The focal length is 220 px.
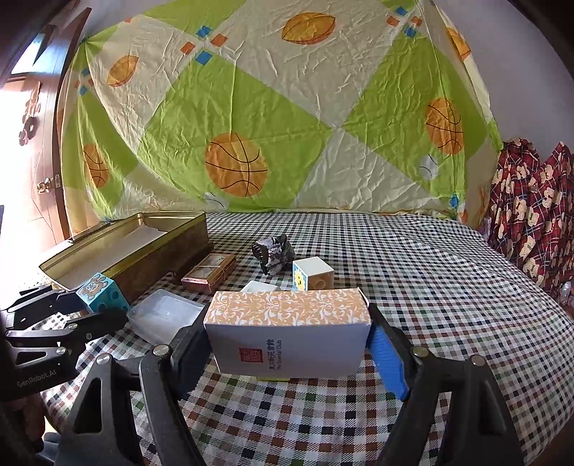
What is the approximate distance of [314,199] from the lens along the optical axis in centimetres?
51.5

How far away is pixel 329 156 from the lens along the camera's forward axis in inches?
18.48

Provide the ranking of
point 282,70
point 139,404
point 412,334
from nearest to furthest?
point 139,404, point 412,334, point 282,70

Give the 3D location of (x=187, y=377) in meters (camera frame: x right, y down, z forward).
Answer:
(-0.039, 0.050, 0.066)

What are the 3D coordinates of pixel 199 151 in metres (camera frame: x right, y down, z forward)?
(-0.220, -0.234, 0.472)

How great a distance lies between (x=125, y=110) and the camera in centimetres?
41.1

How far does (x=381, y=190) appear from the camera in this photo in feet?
1.61

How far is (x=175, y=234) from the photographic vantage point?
0.29 metres

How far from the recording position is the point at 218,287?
0.25m

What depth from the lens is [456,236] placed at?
0.39 m

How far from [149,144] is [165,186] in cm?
13.4

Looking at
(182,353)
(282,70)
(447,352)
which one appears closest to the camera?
(182,353)

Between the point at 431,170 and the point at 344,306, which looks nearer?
the point at 344,306

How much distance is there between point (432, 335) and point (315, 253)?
20.5 cm

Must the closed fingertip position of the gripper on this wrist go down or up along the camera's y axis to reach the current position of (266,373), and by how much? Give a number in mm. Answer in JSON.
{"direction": "down", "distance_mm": 29}

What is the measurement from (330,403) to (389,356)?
0.07 m

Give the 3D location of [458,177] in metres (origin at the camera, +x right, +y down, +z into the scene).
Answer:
(0.451, -0.185, 0.439)

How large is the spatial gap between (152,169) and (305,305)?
0.62 m

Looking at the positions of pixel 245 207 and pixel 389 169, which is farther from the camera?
pixel 245 207

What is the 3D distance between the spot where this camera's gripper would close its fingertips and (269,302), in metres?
0.03

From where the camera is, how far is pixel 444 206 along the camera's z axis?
47.9cm

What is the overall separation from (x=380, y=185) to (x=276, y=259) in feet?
1.19

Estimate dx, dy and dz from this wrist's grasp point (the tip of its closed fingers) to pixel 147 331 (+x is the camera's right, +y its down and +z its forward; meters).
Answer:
(-0.122, 0.035, 0.020)

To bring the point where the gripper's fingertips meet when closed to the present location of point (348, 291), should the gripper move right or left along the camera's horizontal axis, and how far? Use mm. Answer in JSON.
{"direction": "right", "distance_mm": 29}

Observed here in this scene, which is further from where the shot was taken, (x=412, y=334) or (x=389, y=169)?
(x=389, y=169)

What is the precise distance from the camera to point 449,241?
36.9 cm

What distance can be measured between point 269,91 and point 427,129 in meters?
0.40
